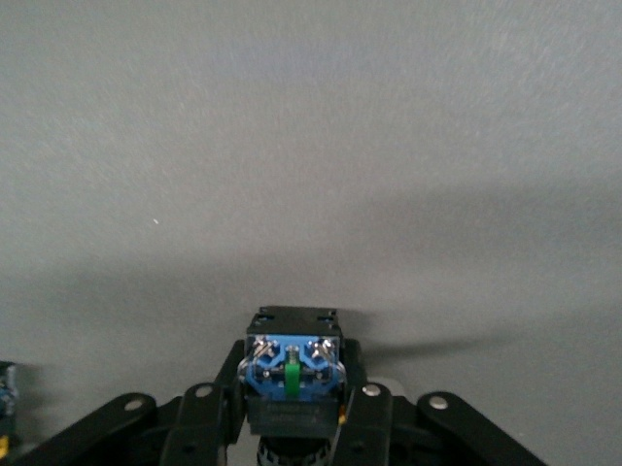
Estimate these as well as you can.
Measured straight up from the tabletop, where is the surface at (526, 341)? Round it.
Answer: 0 centimeters.
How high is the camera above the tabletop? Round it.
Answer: 15 centimeters.
